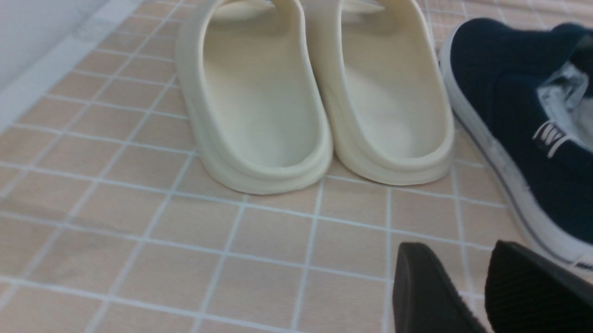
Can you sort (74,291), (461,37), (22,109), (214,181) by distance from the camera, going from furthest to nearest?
(461,37) → (22,109) → (214,181) → (74,291)

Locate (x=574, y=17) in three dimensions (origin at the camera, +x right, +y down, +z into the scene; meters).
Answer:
(0.363, -0.204, 0.551)

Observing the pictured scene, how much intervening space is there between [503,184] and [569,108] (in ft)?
0.27

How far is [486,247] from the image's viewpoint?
27.0 centimetres

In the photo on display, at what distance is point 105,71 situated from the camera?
37.2 cm

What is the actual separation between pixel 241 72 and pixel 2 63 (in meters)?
0.22

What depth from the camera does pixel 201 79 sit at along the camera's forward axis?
29.6 centimetres

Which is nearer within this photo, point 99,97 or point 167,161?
point 167,161

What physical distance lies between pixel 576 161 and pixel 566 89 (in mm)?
110

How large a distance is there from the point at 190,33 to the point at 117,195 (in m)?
0.14

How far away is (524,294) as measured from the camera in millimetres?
98

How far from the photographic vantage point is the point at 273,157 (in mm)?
281

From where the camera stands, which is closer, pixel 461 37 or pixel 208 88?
pixel 208 88

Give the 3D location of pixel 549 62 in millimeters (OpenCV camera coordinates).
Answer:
(188, -82, 315)

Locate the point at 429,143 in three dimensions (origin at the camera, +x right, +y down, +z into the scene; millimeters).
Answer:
(94, -21, 301)

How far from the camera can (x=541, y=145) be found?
0.26m

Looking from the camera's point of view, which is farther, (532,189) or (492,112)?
(492,112)

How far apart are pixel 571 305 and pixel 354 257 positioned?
0.17 metres

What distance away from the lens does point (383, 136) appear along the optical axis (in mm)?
309

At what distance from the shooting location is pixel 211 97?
11.47 inches

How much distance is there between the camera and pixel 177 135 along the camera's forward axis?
317mm

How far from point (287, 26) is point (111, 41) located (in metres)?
0.18

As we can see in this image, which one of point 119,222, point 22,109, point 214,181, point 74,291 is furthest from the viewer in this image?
point 22,109
